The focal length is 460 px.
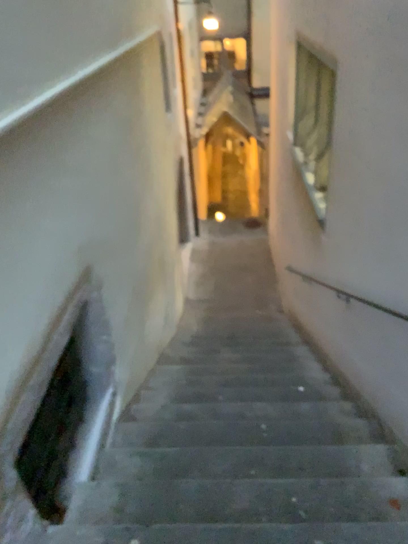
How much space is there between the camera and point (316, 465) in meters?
2.37

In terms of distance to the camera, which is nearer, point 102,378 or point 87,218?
point 87,218

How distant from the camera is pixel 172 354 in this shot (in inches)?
195

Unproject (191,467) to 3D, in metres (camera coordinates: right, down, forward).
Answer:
(-0.06, 1.06, 2.42)

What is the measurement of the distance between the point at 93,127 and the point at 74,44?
43cm

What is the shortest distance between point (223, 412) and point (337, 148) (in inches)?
84.1

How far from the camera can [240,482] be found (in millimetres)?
2242

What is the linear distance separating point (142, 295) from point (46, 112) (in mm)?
2092

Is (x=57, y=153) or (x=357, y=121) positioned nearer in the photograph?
(x=57, y=153)

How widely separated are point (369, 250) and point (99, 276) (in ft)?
5.34

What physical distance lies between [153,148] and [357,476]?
335 cm

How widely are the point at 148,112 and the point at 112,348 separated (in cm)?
243

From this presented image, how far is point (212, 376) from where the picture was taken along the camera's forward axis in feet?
13.4

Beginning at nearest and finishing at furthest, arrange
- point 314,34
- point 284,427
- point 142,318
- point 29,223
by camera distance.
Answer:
point 29,223 < point 284,427 < point 142,318 < point 314,34

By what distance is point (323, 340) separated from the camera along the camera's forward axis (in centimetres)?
447

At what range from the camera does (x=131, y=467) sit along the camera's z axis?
2451 millimetres

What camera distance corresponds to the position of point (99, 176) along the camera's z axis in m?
2.67

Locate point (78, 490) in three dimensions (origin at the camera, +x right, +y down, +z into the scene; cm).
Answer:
(-61, 110, 224)

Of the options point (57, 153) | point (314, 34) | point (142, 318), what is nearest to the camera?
point (57, 153)

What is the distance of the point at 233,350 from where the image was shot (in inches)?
195

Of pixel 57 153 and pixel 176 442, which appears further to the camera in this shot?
pixel 176 442

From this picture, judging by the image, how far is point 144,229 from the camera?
153 inches

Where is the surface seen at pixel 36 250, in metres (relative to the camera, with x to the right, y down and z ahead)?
(-0.65, -0.06, 1.79)
